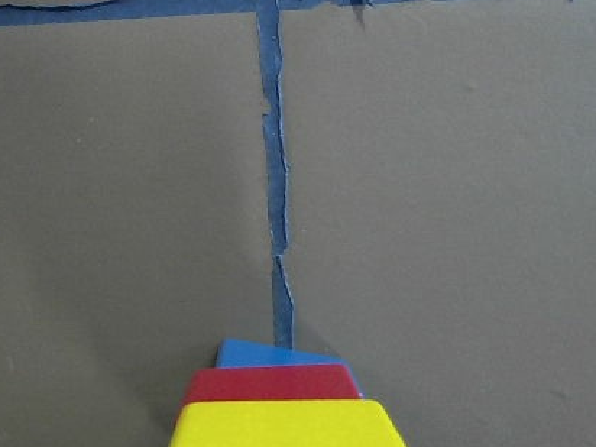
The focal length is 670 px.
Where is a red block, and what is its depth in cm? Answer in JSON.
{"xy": [329, 381], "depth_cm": 19.6}
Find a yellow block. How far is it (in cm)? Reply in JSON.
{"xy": [321, 441], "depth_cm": 14.5}
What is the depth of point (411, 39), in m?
0.275
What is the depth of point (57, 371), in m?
0.267
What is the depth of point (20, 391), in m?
0.266
